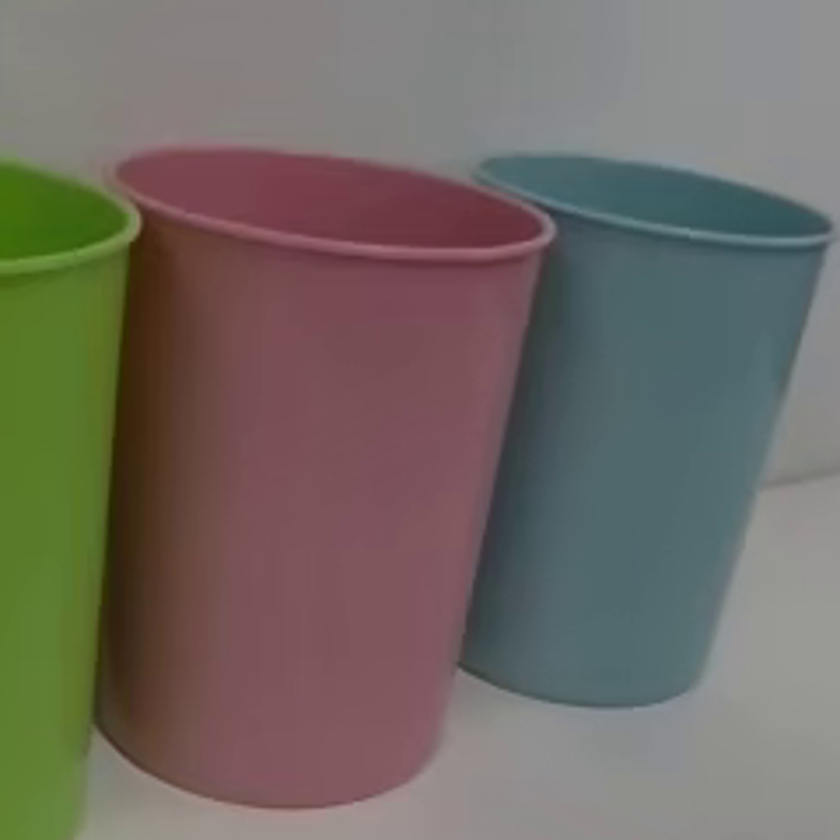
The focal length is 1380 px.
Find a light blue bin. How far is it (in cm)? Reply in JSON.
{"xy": [656, 358], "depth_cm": 57.1}
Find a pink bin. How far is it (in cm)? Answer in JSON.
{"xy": [313, 414], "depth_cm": 46.6}
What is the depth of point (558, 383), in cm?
58.4
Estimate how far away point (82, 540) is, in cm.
44.2
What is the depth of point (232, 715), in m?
0.522
